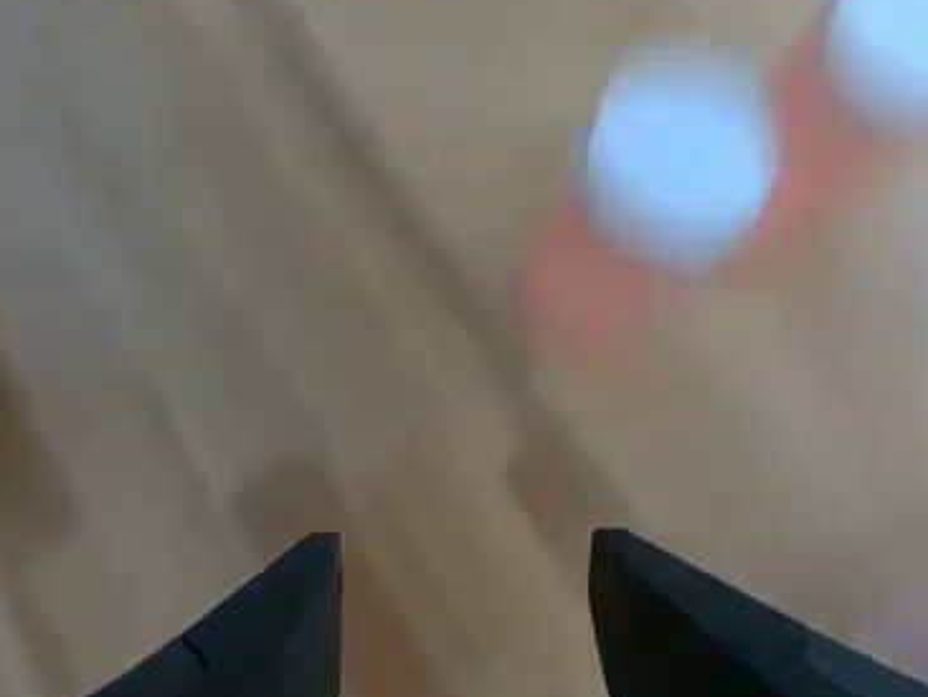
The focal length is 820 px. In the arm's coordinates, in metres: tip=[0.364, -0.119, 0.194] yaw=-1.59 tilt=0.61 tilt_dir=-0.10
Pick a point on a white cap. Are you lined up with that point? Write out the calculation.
White cap: at (919, 39)
Going straight down, the gripper lands at: (402, 606)
Gap right in the picture ≈ 0.118 m
Gap up in the picture ≈ 0.130 m
Picture right, in the arm's axes = (cos(yaw), sin(yaw)) = (cos(-1.59), sin(-1.59)) = (-0.019, -1.000)
Picture up, in the arm's axes = (-sin(yaw), cos(yaw)) = (1.000, -0.019)
Move = gap right × picture right + gap up × picture up = 0.118 × (-0.019, -1.000) + 0.130 × (1.000, -0.019) = (0.128, -0.120) m
Goal = tip + move = (0.364, -0.119) + (0.128, -0.120) = (0.492, -0.239) m
Length of the move = √(0.128² + (-0.120)²) = 0.175 m
Lined up (within 0.02 m)? 0.175 ≥ 0.02, so no
